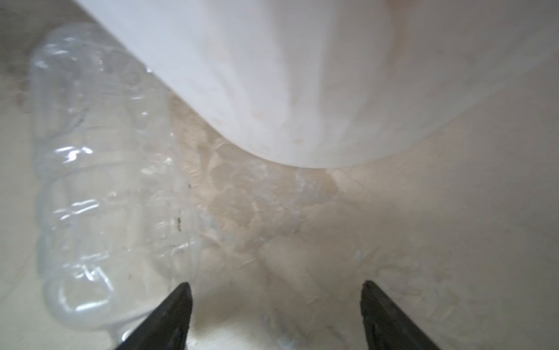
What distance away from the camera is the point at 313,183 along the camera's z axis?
134mm

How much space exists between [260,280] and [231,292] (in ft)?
0.060

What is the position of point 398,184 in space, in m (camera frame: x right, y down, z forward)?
(0.070, 0.006, 0.129)

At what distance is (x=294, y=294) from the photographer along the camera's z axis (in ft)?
0.396

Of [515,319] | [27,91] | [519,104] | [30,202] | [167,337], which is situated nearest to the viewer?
[167,337]

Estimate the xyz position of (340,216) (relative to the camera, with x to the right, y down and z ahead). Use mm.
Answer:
(36, 23, 128)

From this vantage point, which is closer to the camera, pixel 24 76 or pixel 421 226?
pixel 421 226

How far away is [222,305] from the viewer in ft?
0.405

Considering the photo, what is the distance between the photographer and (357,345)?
112 mm

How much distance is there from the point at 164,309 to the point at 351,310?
0.092m

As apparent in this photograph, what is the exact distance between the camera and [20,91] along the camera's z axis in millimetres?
182

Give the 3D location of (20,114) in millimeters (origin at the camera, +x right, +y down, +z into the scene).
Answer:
(-215, -47, 176)

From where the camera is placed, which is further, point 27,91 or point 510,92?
point 27,91

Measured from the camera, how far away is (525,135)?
128 mm

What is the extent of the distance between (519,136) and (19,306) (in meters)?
0.324

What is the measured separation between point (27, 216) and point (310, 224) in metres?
0.202

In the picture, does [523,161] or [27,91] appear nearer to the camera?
[523,161]

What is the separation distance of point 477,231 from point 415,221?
0.103 feet

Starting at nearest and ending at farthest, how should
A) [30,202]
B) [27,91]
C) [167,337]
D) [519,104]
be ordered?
[167,337] → [519,104] → [30,202] → [27,91]

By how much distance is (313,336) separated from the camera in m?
0.115

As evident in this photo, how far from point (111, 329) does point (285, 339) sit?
0.341ft

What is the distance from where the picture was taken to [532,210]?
118 mm

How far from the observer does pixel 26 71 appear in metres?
0.188
